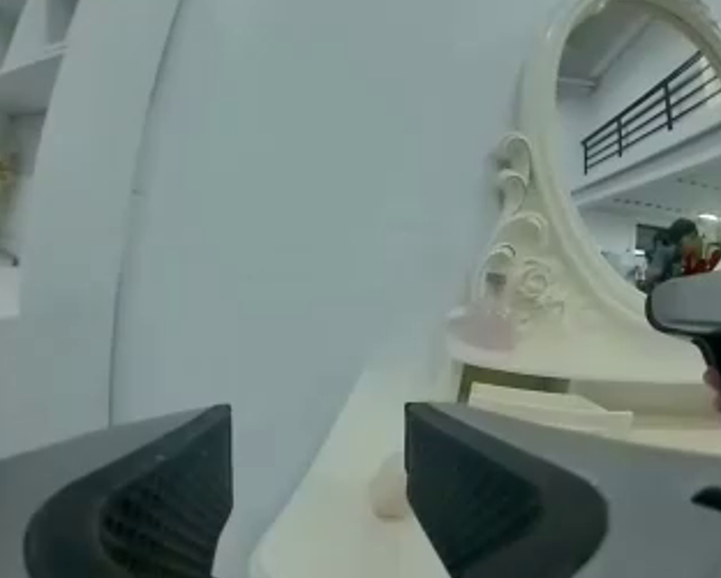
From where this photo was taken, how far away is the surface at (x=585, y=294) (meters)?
The surface at (x=585, y=294) sits about 0.515 meters away.
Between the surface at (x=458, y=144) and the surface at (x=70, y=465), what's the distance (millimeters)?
Somewhere around 632 millimeters.
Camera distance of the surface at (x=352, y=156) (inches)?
The depth is 23.4 inches.
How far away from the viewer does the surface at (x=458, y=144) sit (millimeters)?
Looks like 568 millimeters.
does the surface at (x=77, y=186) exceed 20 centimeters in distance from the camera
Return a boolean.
true
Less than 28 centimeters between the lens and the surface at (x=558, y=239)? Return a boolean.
false
